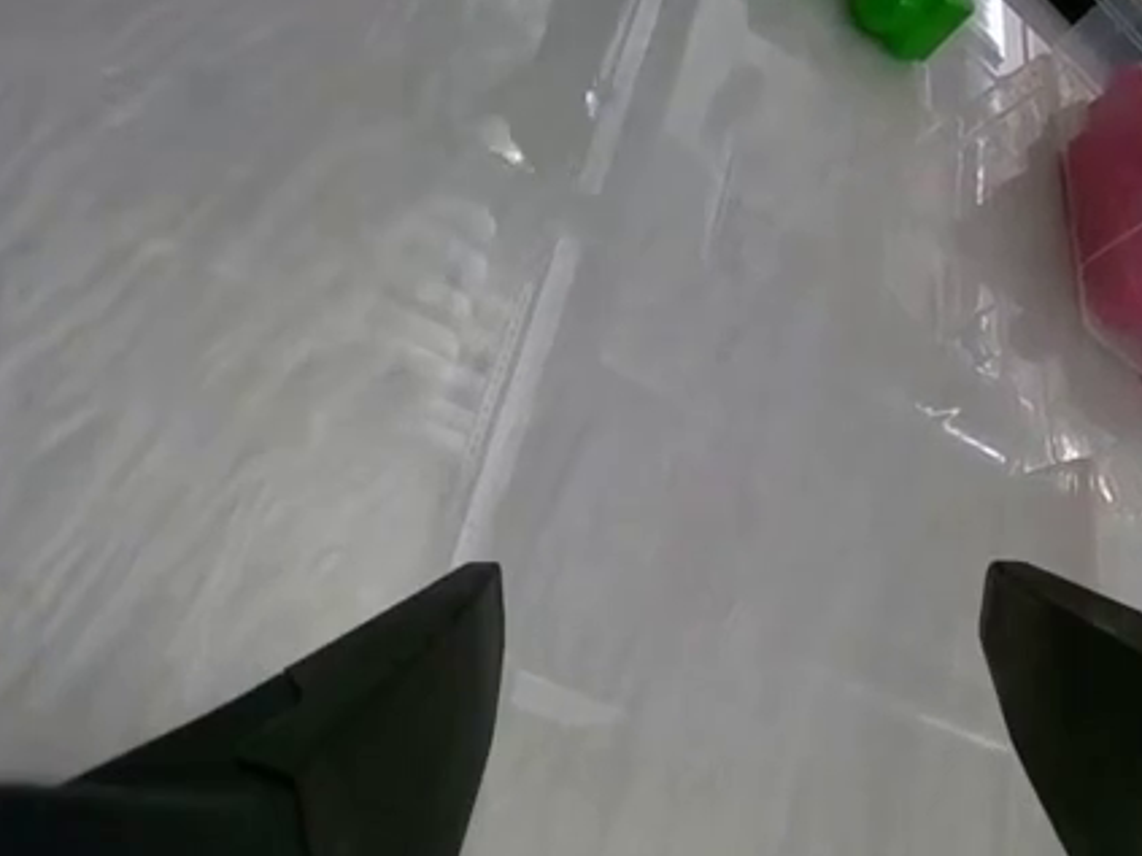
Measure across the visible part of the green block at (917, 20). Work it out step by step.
Actual size ≈ 4.4 cm
Edges: (857, 20), (965, 20)
Size in pixels = 965 - 857 = 108 px
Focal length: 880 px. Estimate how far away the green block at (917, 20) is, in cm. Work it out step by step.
Depth = focal length * actual size / size in pixels = 880 * 4.4 / 108 = 35.9 cm
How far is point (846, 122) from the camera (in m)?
0.33
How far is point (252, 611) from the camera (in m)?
0.16
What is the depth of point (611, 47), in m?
0.27
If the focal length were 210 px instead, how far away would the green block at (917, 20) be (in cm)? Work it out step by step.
Depth = focal length * actual size / size in pixels = 210 * 4.4 / 108 = 8.6 cm
